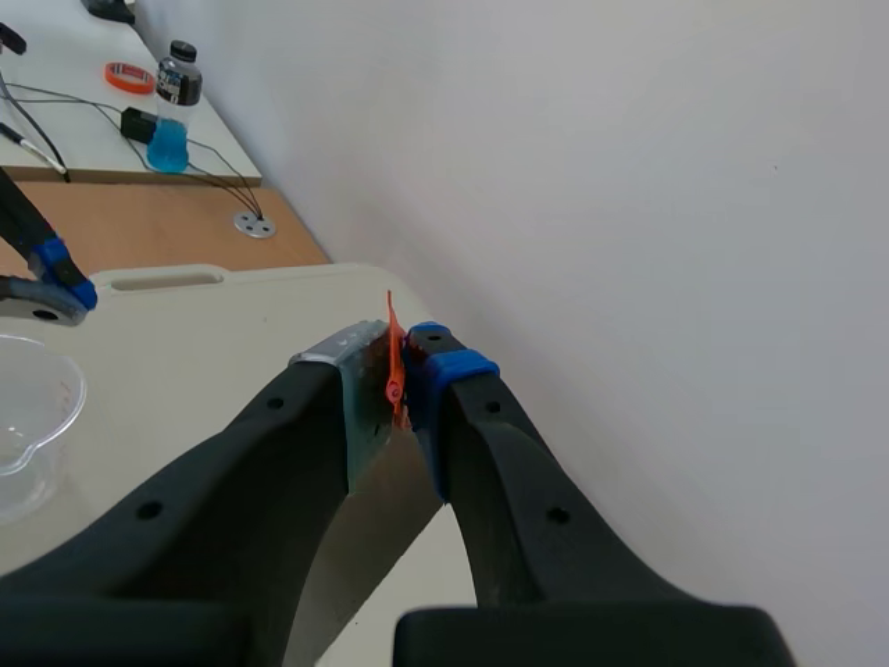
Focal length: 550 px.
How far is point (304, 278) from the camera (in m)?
0.603
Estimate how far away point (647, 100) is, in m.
0.574
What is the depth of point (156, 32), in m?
1.362
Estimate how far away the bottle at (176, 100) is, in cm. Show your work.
Real span ≈ 22.4 cm
Edge pixels: (168, 172), (184, 42)
Span in pixels = √((184 - 168)² + (172 - 42)²) = 131 px
Depth = focal length · real span / span in pixels = 550 · 22.4 / 131 = 94.0 cm
